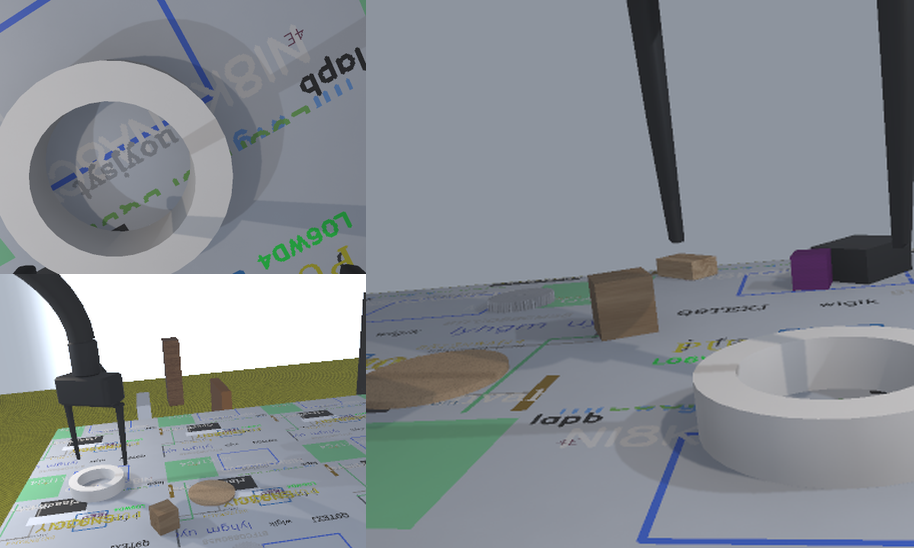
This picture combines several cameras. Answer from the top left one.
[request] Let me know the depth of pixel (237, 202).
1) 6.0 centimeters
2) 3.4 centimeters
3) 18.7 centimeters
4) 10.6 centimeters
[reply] 3)
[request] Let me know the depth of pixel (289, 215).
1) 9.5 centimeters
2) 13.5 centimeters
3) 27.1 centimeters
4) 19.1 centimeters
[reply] 4)
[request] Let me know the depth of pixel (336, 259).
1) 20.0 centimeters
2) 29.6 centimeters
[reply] 1)
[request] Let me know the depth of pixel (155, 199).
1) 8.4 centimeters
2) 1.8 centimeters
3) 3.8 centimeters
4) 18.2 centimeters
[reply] 4)
